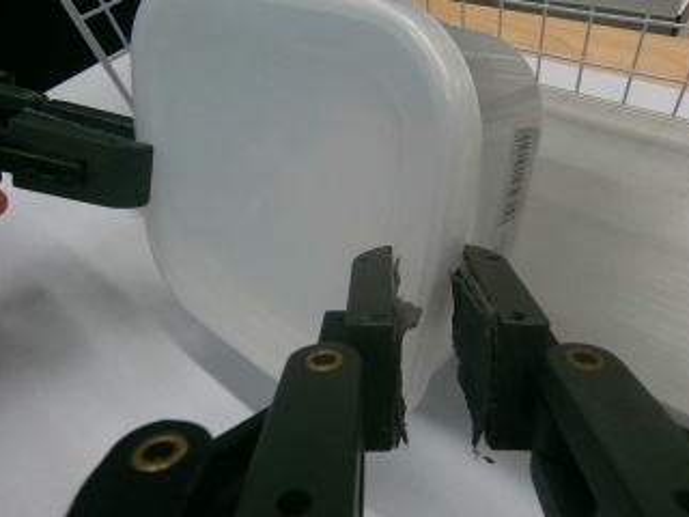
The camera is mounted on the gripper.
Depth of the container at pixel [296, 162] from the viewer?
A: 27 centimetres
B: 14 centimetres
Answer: B
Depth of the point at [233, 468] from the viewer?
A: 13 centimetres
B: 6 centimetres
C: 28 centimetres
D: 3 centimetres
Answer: B
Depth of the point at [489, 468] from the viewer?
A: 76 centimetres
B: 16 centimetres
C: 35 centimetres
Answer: B
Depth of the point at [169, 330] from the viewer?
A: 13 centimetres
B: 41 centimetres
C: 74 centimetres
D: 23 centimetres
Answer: D
